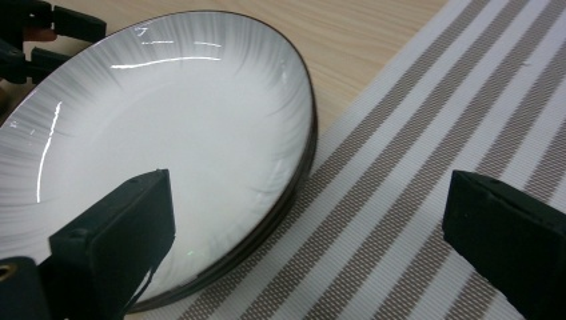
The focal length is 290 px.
Give the range difference of the plate located at (166, 134) relative to point (513, 124). Measure in m. Roughly is fine. Number only. Don't guess: give "N/A" if it isn't shown.
0.03
Guess how far point (321, 142) is from the lens. Measure in m. Roughly is fine. Number only.
0.18
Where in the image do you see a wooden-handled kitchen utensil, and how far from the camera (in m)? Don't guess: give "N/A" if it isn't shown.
N/A
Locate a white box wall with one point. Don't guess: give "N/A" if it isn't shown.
N/A
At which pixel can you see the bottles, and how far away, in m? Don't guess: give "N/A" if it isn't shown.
N/A
What is the depth value of the striped placemat located at (433, 120) (m)? Roughly is fine. Number only. Don't guess: give "N/A" if it isn't shown.
0.18
